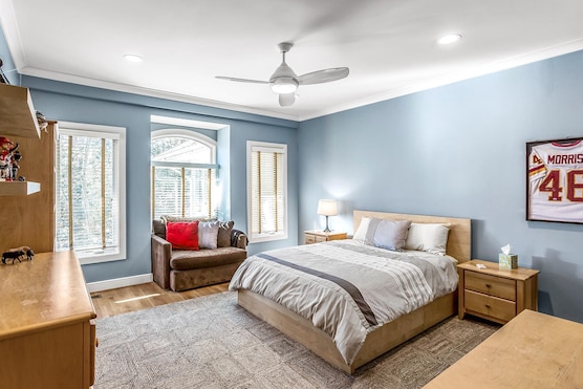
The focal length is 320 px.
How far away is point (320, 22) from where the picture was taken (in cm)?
263

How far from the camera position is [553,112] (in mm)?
3196

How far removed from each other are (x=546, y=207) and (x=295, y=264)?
254 cm

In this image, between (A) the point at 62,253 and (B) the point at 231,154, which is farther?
(B) the point at 231,154

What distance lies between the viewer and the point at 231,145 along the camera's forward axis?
5336 millimetres

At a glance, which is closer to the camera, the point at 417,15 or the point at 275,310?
the point at 417,15

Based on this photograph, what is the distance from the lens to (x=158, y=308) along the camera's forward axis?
3532mm

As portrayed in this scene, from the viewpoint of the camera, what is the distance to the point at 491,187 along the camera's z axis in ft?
11.9

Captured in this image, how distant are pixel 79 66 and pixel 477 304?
4962 millimetres

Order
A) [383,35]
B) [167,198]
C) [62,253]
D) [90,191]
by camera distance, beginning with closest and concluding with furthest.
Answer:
1. [62,253]
2. [383,35]
3. [90,191]
4. [167,198]

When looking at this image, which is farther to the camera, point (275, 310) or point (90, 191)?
point (90, 191)

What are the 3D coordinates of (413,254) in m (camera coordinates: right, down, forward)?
(1.37, 0.68, 3.60)

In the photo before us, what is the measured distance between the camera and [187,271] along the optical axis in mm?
4127

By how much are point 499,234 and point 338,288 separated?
2213mm

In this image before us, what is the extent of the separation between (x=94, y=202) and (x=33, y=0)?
2.50 meters

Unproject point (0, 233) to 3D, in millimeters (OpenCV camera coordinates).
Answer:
(-2167, 291, 2287)

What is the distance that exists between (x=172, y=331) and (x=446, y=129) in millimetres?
3870

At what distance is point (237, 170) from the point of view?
5.42 metres

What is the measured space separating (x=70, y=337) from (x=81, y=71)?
3.54m

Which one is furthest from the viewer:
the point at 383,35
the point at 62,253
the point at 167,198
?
the point at 167,198

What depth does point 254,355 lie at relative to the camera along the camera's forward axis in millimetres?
2577

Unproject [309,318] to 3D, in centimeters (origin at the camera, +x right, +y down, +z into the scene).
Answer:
(15, 100, 255)

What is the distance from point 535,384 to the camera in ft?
3.59
